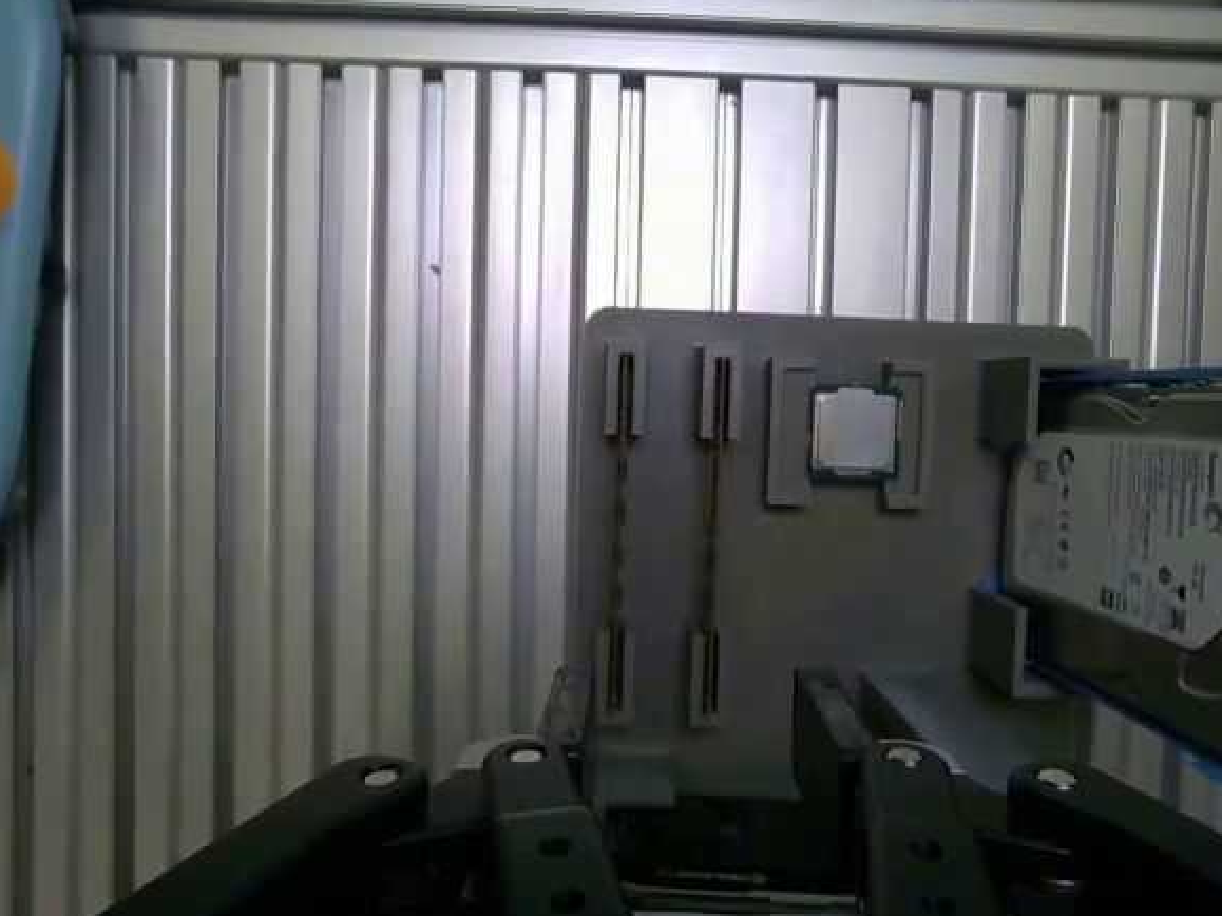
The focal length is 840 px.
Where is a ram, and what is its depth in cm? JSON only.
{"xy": [710, 530], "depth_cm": 32.9}
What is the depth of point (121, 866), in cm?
33.6
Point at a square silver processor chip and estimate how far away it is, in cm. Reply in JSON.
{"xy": [857, 435], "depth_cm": 32.1}
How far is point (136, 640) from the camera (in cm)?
33.3
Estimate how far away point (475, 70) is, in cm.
33.1
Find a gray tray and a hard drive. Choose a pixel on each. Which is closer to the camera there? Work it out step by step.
Gray tray: pixel (805, 594), depth ≈ 33.4 cm
Hard drive: pixel (1142, 539), depth ≈ 25.2 cm
Comparison: 25.2 < 33.4
Closer: hard drive
